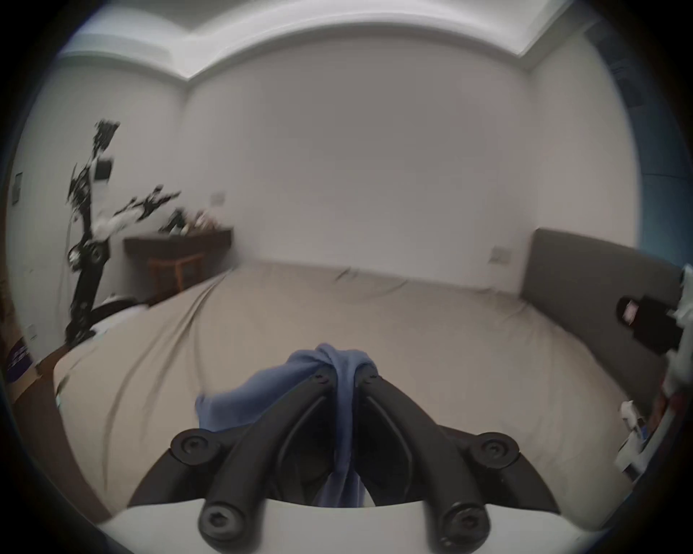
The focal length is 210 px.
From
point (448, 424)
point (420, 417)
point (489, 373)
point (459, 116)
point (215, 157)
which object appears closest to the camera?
point (420, 417)

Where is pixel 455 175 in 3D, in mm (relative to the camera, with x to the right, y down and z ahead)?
(675, -640, 1059)

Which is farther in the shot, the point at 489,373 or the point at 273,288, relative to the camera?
the point at 273,288

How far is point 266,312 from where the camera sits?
2.465 ft

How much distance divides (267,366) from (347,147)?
127.9 cm

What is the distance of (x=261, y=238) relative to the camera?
1.447 metres

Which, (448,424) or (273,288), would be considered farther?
(273,288)

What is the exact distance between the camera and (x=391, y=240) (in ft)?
4.145

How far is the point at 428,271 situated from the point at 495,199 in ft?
2.190

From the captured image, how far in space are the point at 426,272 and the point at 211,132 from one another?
2154mm

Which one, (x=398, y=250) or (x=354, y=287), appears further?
(x=398, y=250)

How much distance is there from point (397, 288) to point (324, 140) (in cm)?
106.7

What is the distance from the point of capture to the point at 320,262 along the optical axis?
1401 mm

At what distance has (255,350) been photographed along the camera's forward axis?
0.532 m

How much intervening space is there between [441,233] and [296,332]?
1.039 metres

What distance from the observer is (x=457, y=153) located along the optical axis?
101.2 centimetres

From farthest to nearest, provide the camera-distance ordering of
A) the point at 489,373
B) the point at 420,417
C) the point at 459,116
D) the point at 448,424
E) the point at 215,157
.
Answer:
the point at 215,157
the point at 459,116
the point at 489,373
the point at 448,424
the point at 420,417

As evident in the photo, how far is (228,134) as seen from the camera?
1.257m

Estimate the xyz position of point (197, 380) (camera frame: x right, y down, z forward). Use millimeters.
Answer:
(-364, 250, 373)

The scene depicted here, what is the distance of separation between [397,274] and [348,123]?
1.058 meters

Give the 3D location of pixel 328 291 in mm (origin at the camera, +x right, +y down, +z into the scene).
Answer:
(-92, 69, 1021)

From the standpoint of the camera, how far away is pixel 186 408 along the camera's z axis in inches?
11.34

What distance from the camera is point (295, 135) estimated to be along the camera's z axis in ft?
3.872
